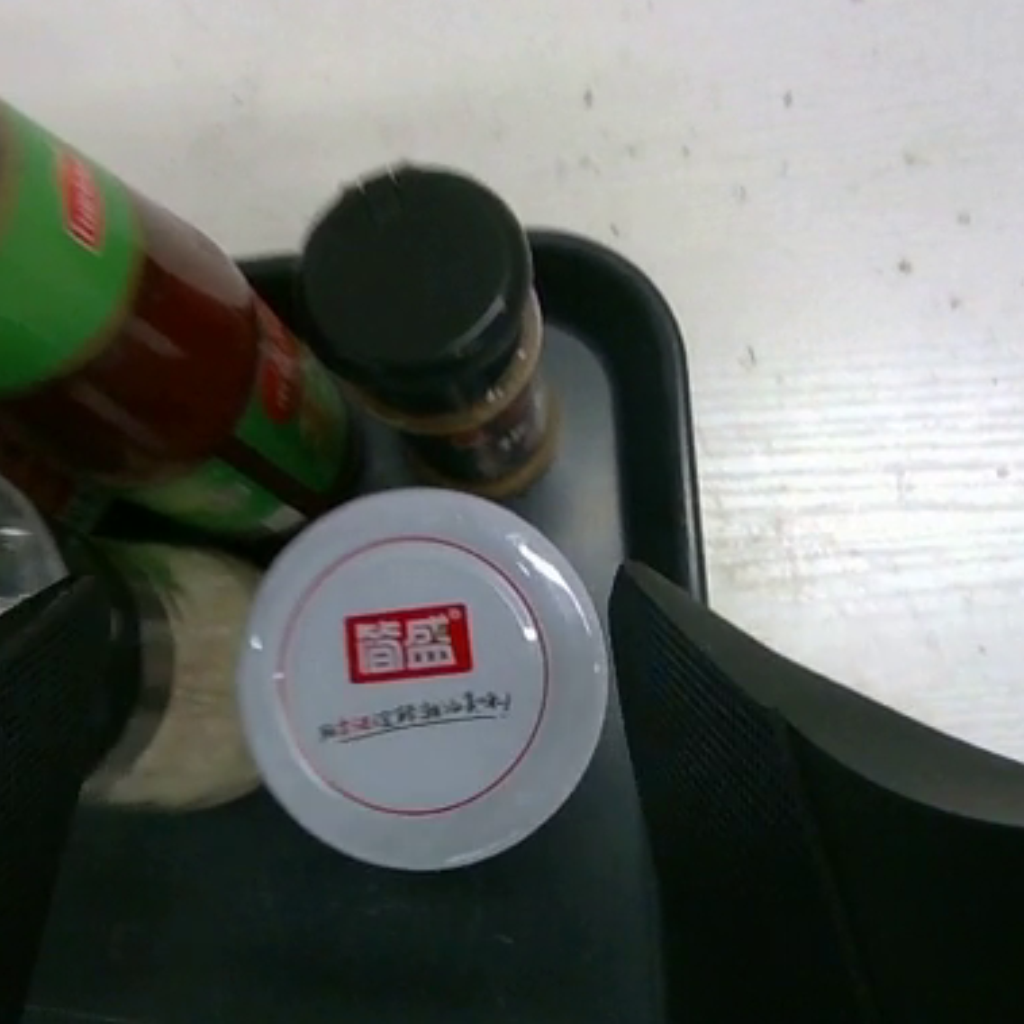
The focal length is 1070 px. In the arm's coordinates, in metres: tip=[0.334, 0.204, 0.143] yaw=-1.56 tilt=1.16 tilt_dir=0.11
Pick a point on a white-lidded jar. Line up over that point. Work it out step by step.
White-lidded jar: at (425, 649)
Where the gripper would land: (400, 617)
Gap right in the image ~ 0.004 m
Gap up in the image ~ -0.005 m
Image right, in the arm's axes = (cos(yaw), sin(yaw)) = (cos(-1.56), sin(-1.56)) = (0.011, -1.000)
Image up, in the arm's axes = (-sin(yaw), cos(yaw)) = (1.000, 0.011)
Move = gap right * image right + gap up * image up = 0.004 * (0.011, -1.000) + (-0.005) * (1.000, 0.011) = (-0.005, -0.004) m
Goal = tip + move = (0.334, 0.204) + (-0.005, -0.004) = (0.329, 0.200) m
Length of the move = sqrt((-0.005)**2 + (-0.004)**2) = 0.006 m
Lined up to begin with (within 0.02 m)? 0.006 < 0.02, so yes
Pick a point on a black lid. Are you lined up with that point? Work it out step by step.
Black lid: at (414, 285)
Where the gripper would land: (400, 617)
Gap right in the image ~ 0.007 m
Gap up in the image ~ 0.054 m
Image right, in the arm's axes = (cos(yaw), sin(yaw)) = (cos(-1.56), sin(-1.56)) = (0.011, -1.000)
Image up, in the arm's axes = (-sin(yaw), cos(yaw)) = (1.000, 0.011)
Move = gap right * image right + gap up * image up = 0.007 * (0.011, -1.000) + 0.054 * (1.000, 0.011) = (0.054, -0.006) m
Goal = tip + move = (0.334, 0.204) + (0.054, -0.006) = (0.388, 0.198) m
Length of the move = sqrt(0.054**2 + (-0.006)**2) = 0.054 m
Lined up (within 0.02 m)? 0.054 >= 0.02, so no
